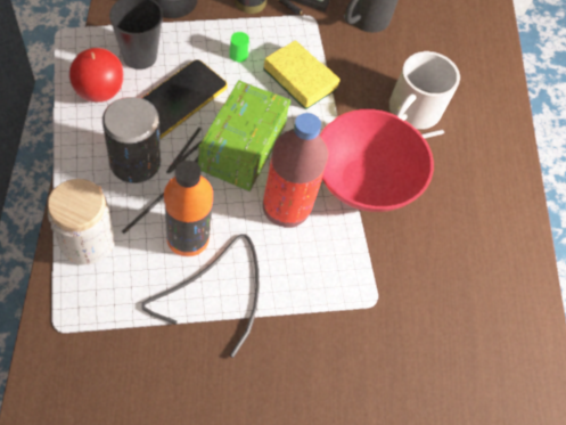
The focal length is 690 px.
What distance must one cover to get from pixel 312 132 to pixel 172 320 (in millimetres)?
297

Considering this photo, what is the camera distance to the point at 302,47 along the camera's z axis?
1.088 m

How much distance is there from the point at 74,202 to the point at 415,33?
64.9 centimetres

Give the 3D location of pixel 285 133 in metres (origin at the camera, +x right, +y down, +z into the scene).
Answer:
(0.002, -0.096, 0.848)

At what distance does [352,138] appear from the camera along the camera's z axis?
3.350ft

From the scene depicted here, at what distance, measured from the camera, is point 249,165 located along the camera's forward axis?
3.043 ft

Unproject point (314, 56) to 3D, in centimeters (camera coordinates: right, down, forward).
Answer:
(5.0, -24.9, 111.7)

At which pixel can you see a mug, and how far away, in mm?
(428, 80), 1089 mm

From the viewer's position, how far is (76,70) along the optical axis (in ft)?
3.179

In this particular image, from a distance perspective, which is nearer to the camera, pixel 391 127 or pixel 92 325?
pixel 92 325

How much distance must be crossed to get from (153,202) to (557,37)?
1.618 m

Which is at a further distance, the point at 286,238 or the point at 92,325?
the point at 286,238

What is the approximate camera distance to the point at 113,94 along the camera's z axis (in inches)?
39.22

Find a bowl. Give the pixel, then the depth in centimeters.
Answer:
(376,161), 102.7 centimeters

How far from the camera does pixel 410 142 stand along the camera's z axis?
1.006 m

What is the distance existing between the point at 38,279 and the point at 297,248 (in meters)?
0.352

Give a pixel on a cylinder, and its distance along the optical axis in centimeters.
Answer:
[239,47], 106.3 centimeters

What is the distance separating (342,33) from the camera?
115.1cm

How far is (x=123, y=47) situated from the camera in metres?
1.017
